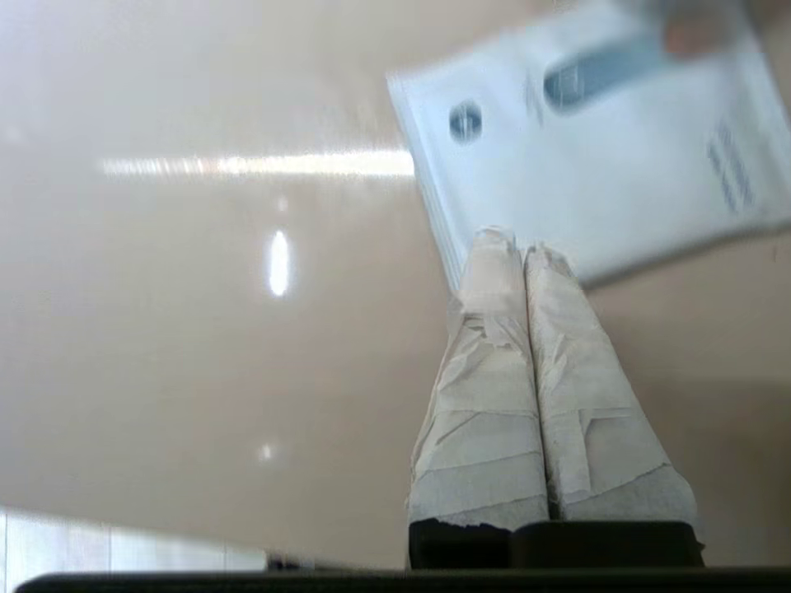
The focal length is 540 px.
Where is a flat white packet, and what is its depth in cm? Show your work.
Location: (606, 148)
Edge pixels: (424, 194), (776, 86)
Apparent size = sqrt((776 - 424)^2 + (194 - 86)^2) = 368 px
True size ≈ 12.3 cm
Depth = focal length * true size / apparent size = 540 * 12.3 / 368 = 18.0 cm
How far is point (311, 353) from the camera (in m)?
0.216
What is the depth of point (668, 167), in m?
0.178
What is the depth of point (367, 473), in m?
0.211
